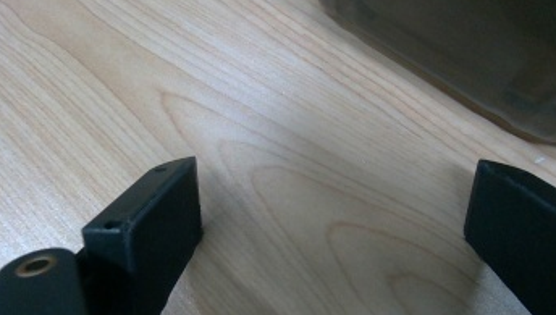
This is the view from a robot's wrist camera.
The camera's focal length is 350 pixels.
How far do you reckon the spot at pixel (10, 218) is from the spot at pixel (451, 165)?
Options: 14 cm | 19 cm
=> 14 cm
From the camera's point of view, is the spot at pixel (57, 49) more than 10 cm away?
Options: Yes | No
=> Yes
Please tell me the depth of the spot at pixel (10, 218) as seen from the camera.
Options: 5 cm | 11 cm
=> 11 cm
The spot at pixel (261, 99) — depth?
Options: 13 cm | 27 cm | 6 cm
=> 13 cm
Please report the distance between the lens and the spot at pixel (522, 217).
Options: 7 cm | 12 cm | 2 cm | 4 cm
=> 7 cm
